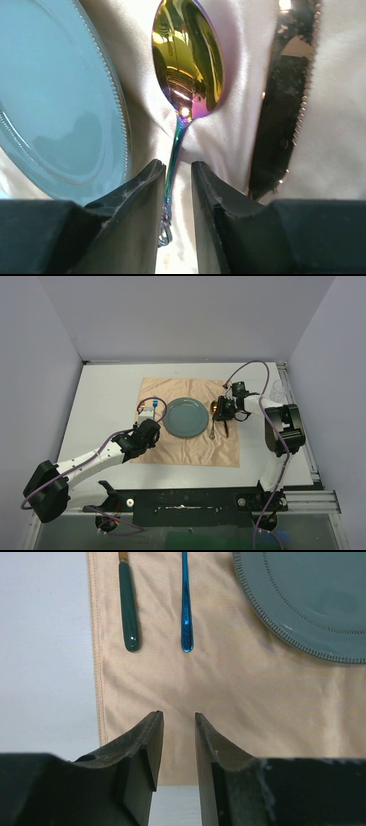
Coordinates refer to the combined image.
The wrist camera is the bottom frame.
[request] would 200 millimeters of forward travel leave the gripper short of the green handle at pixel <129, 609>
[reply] No
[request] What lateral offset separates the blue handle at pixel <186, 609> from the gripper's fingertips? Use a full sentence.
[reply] The side-to-side move that centers the gripper on the blue handle at pixel <186, 609> is 4 millimeters right.
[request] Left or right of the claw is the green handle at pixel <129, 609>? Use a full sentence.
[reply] The green handle at pixel <129, 609> lies to the gripper's left.
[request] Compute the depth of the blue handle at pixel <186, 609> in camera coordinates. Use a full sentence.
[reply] The camera sees the blue handle at pixel <186, 609> at a depth of 210 millimeters.
